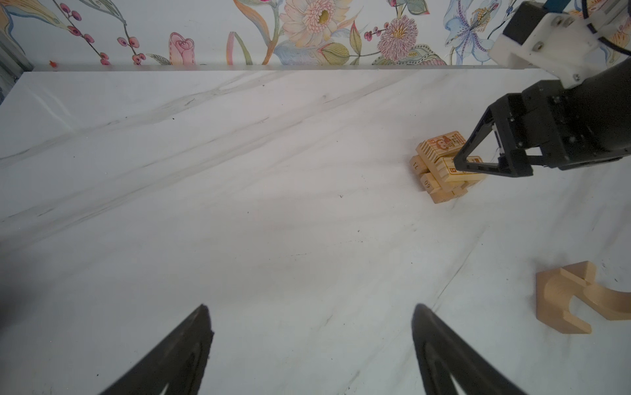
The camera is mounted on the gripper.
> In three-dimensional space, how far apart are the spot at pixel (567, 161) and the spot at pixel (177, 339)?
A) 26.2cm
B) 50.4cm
A
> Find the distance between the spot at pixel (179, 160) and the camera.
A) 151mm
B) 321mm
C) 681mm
B
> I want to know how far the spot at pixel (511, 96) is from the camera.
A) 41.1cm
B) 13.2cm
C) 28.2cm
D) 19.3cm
D
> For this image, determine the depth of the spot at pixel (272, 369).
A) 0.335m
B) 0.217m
B
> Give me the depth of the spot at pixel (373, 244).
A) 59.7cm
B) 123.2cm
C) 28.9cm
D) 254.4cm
C
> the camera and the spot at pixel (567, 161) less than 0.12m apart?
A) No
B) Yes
A
